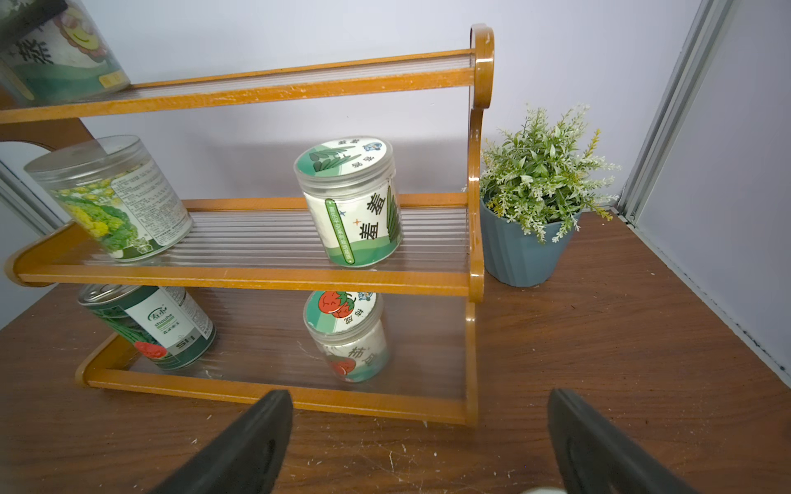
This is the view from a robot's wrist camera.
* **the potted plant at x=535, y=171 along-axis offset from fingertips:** 26.9 centimetres.
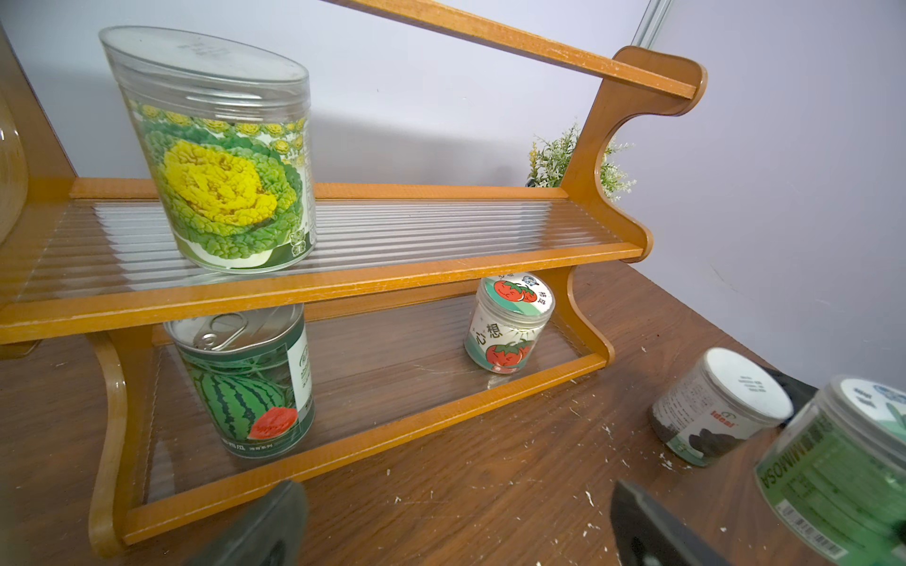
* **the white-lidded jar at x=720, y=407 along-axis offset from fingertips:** 17.9 centimetres.
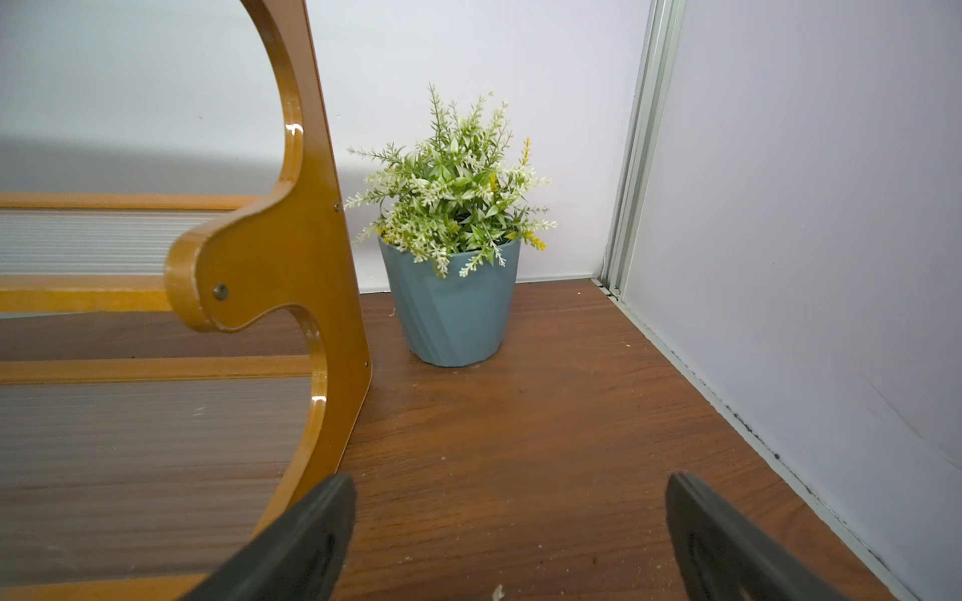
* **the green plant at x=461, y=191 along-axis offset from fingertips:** 21.3 centimetres.
